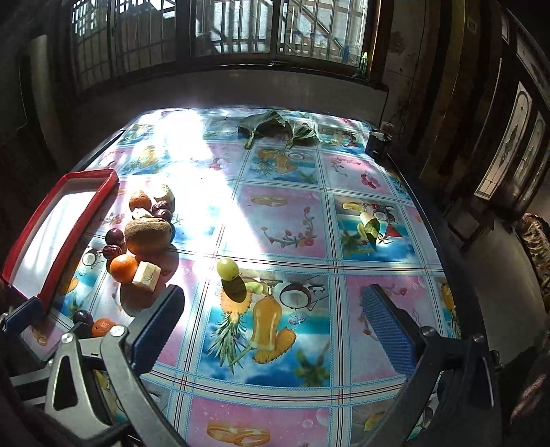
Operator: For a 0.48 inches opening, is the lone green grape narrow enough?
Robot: nope
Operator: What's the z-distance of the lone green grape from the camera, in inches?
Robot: 8.5
